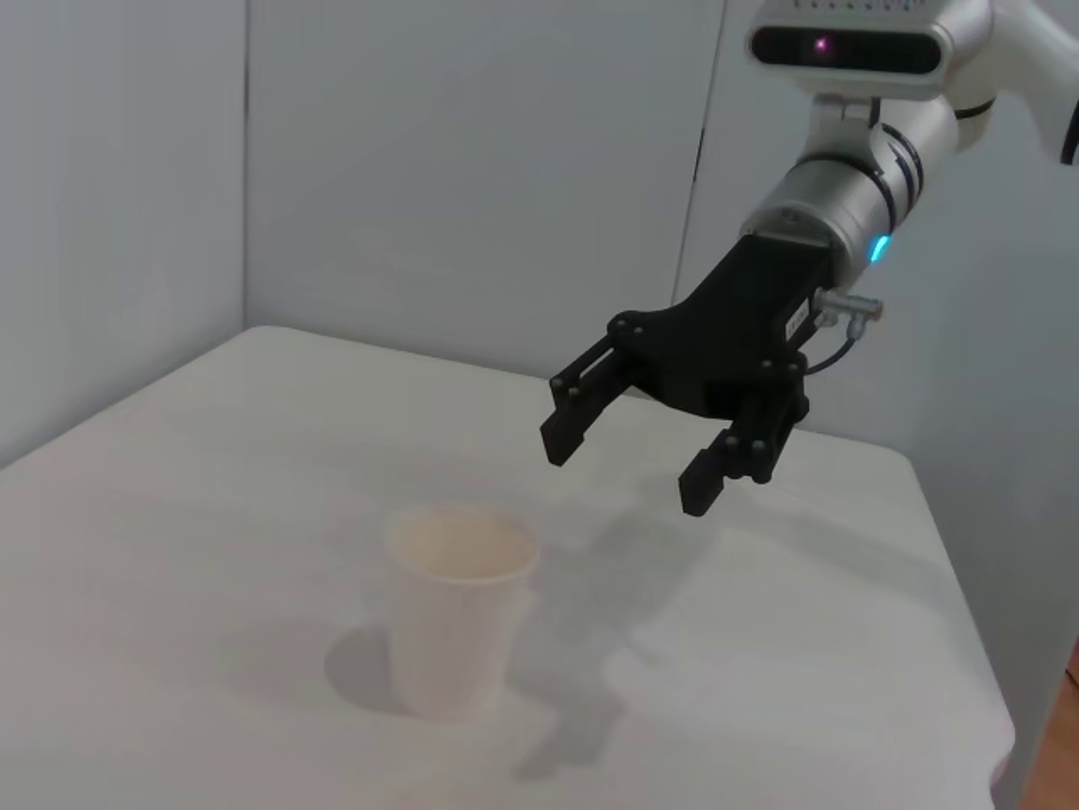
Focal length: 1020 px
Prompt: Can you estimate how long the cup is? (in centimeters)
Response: 9.9 centimeters

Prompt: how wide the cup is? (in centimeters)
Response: 6.2 centimeters

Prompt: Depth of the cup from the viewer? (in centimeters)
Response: 44.6 centimeters

